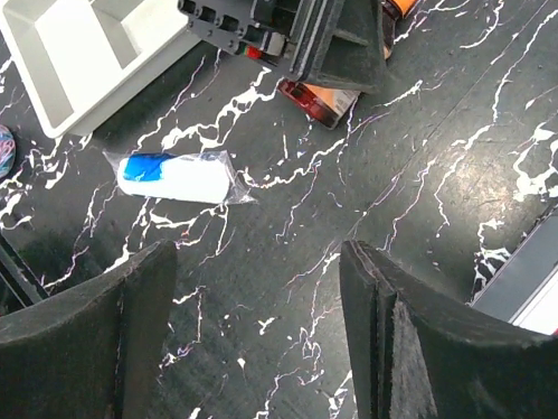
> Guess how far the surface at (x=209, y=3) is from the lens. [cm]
19.8 centimetres
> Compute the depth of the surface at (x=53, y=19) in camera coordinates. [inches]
15.6 inches
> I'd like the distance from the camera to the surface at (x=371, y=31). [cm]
21.6 centimetres
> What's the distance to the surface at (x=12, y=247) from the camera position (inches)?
16.2 inches
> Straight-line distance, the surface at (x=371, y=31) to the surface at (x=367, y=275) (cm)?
15.2 centimetres
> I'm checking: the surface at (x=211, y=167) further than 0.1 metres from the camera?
Yes
